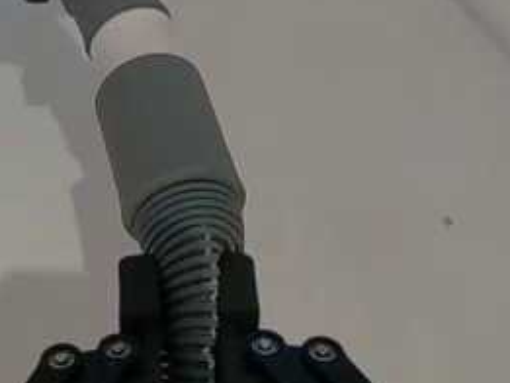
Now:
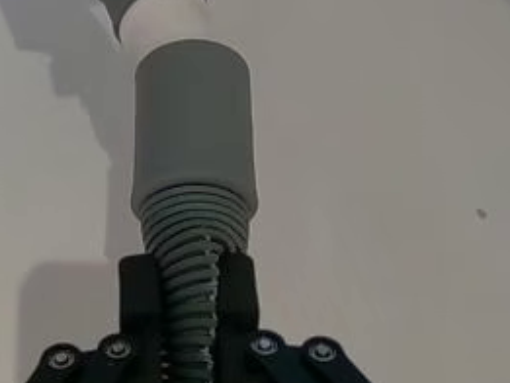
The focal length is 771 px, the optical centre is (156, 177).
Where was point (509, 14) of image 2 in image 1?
[465, 19]
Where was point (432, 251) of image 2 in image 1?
[395, 249]
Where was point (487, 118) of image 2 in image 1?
[446, 119]
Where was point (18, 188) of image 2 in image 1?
out of view
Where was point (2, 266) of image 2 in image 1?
out of view
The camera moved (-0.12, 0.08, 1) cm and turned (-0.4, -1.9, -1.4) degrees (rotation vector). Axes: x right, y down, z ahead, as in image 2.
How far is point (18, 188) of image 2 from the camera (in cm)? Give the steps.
Same point in image 1: out of view, so can't triangulate
Depth ≈ 31.5 cm
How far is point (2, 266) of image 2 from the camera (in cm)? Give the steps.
Same point in image 1: out of view, so can't triangulate
Depth ≈ 29.3 cm
